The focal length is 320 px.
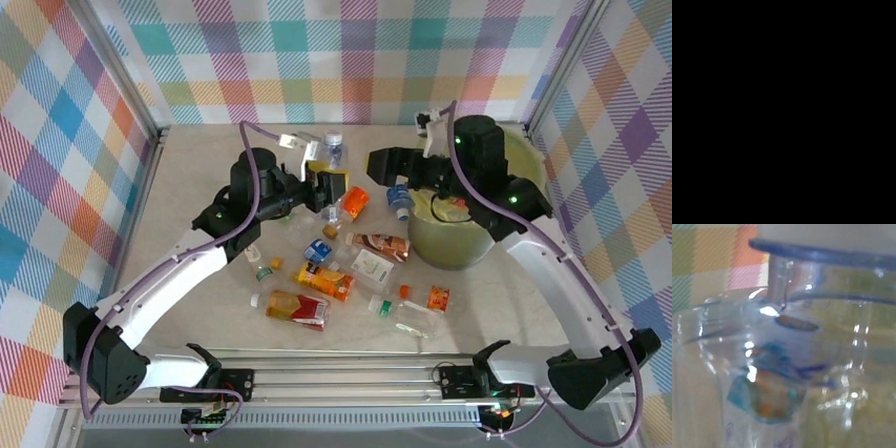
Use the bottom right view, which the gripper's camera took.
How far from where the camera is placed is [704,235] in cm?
59.5

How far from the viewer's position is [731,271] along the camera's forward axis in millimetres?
689

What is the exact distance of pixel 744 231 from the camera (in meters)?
0.649

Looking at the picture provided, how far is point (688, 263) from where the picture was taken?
607mm

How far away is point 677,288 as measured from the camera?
0.624 m
